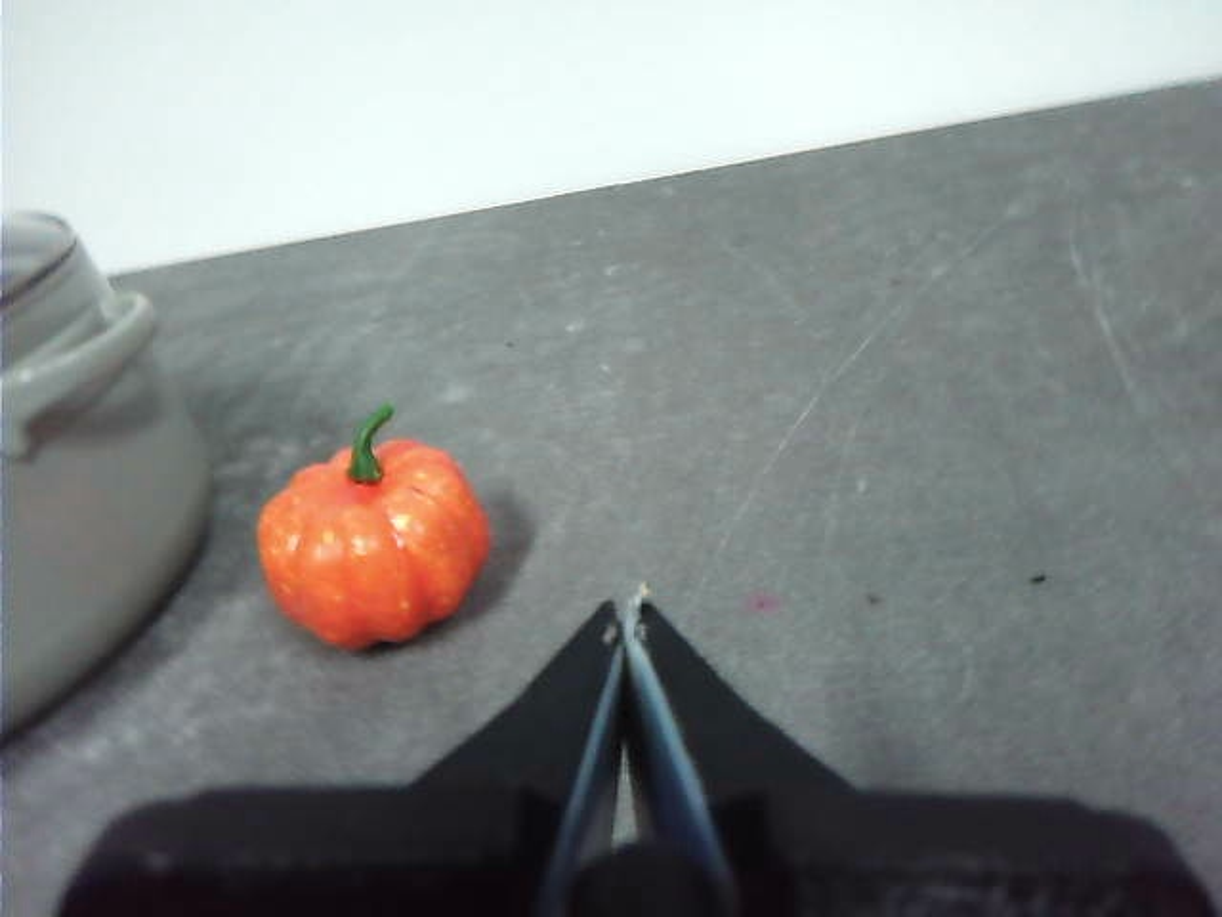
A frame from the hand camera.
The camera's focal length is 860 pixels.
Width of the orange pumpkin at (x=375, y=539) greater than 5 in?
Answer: No.
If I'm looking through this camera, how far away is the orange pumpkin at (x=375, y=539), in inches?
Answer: 11.5 in.
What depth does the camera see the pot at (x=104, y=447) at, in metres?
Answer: 0.312 m.
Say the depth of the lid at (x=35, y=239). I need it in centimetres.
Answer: 35.8 cm.
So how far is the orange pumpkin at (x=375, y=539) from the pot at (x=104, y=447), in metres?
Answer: 0.110 m.
